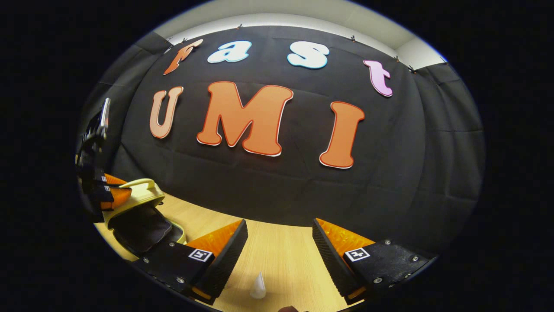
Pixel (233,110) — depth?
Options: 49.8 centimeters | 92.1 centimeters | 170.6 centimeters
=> 49.8 centimeters
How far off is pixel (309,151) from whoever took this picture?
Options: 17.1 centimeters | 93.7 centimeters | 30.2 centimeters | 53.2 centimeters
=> 53.2 centimeters
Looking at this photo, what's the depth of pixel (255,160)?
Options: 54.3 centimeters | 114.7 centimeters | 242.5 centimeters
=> 54.3 centimeters
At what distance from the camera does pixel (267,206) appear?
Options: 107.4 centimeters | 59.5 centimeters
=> 59.5 centimeters
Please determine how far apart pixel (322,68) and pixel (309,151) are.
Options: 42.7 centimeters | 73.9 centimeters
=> 42.7 centimeters
